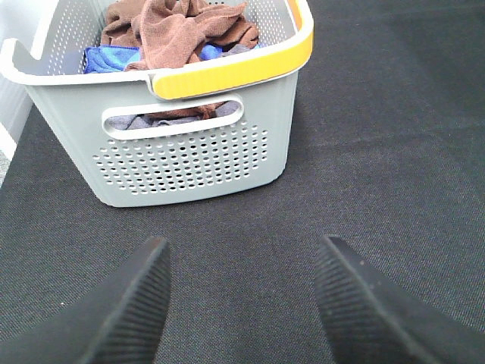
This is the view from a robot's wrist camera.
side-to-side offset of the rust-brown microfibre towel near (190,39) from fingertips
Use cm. 5.4 cm to the left
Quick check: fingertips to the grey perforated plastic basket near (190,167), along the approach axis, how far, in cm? around 25.5 cm
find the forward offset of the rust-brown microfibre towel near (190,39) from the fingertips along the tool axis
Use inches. around 14.1 in
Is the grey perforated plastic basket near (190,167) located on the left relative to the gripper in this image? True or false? true
